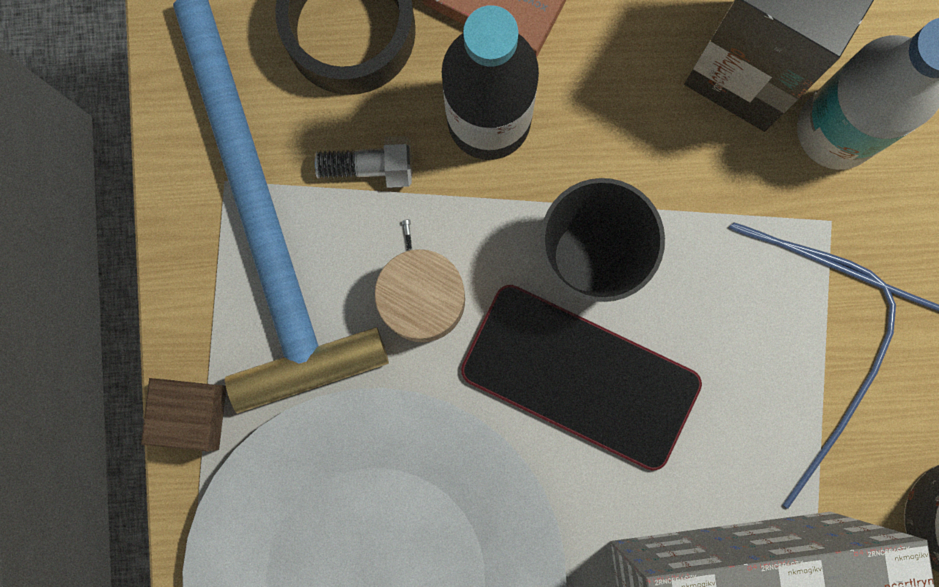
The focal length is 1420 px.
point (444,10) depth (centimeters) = 100
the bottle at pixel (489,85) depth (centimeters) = 83
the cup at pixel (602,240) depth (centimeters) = 99
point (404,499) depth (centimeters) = 98
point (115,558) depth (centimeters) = 177
